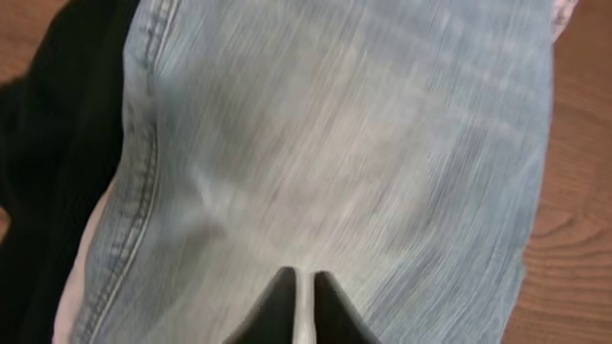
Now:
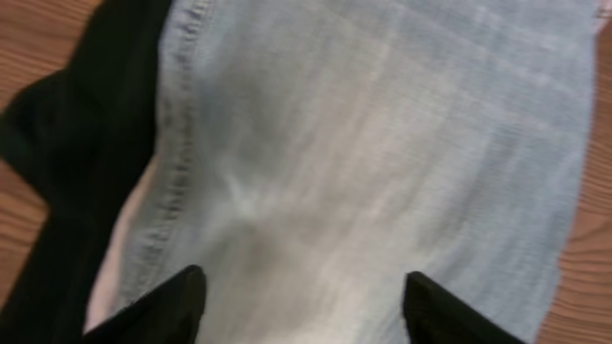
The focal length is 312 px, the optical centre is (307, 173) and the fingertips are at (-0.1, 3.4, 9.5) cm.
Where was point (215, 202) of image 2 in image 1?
[183, 209]
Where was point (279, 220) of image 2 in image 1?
[249, 225]
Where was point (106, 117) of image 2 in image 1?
[71, 124]
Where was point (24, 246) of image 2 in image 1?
out of view
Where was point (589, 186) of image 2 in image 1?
[553, 185]
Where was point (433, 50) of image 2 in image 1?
[399, 54]
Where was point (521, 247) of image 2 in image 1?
[487, 245]
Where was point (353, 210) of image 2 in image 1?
[322, 213]
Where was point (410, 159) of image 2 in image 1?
[379, 161]
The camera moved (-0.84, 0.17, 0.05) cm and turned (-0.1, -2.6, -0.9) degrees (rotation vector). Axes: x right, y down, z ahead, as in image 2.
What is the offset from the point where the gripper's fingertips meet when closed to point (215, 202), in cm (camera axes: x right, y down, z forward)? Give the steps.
Same point in image 1: (183, 209)
Lens distortion: small
With the camera's turn undone = (183, 209) rotated by (0.1, 2.6, 0.9) degrees = (199, 206)
Disparity in x = 199 − 215 = -16 px
Pixels from centre = 199 − 307 = -108 px
Depth = (focal length × move right − pixels from centre × move ahead) / disparity = (312 × (-0.84) − (-108) × 0.05) / (-16) = (-262.08 − (-5.4)) / (-16) = -256.68 / (-16) = 16.0 cm
Right of the camera = (x − centre x) × depth / focal length = (215 − 307) × 16.0 / 312 = -4.7 cm
Down from the camera = (y − centre y) × depth / focal length = (202 − 173) × 16.0 / 312 = 1.5 cm
From the fingertips = (right, down, depth) − fingertips = (-4.7, 1.5, 16.0) − (-0.1, 3.4, 9.5) = (-4.6, -1.9, 6.5) cm
If I closed now, would that point be between the fingertips? no
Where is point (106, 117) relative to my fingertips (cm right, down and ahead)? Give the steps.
Same point in image 1: (71, 124)
Lens distortion: small
With the camera's turn undone = (71, 124) rotated by (0.1, 2.6, 0.9) degrees = (93, 122)
Disparity in x = 93 − 106 = -13 px
Pixels from centre = 93 − 307 = -214 px
Depth = (focal length × move right − pixels from centre × move ahead) / disparity = (312 × (-0.84) − (-214) × 0.05) / (-13) = (-262.08 − (-10.7)) / (-13) = -251.38 / (-13) = 19.3 cm
Right of the camera ≈ -12.6 cm
Down from the camera ≈ -3.5 cm
From the fingertips = (right, down, depth) − fingertips = (-12.6, -3.5, 19.3) − (-0.1, 3.4, 9.5) = (-12.5, -6.9, 9.8) cm
If I closed now, would that point be between the fingertips? no
